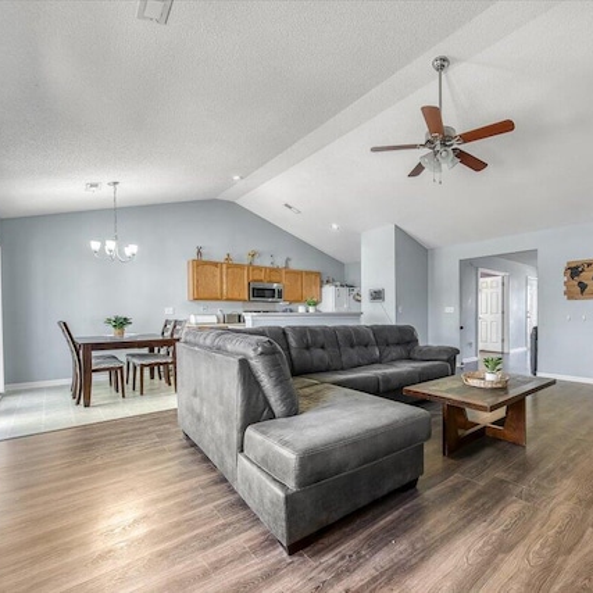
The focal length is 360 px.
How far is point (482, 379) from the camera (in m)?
2.80
